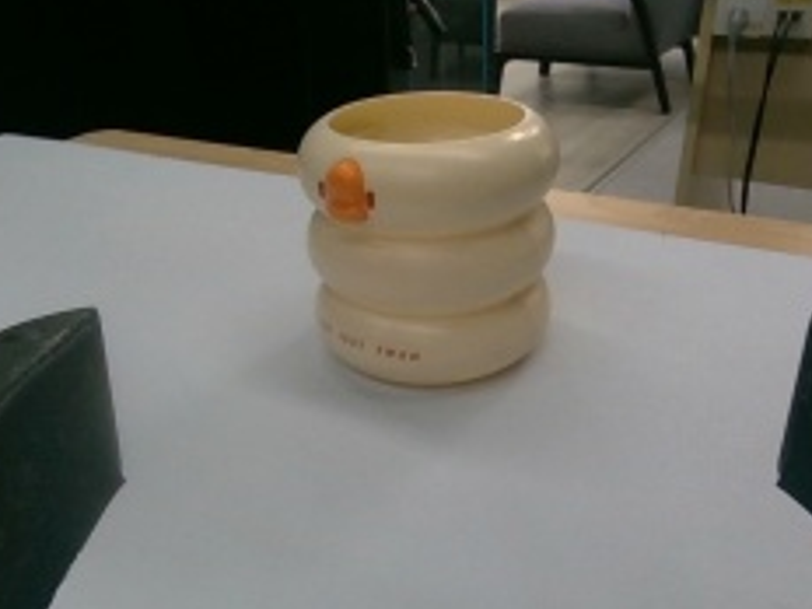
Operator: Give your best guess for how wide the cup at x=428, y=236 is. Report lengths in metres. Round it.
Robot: Approximately 0.09 metres.
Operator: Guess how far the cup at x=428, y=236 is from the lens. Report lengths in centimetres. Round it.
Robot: Approximately 27 centimetres.
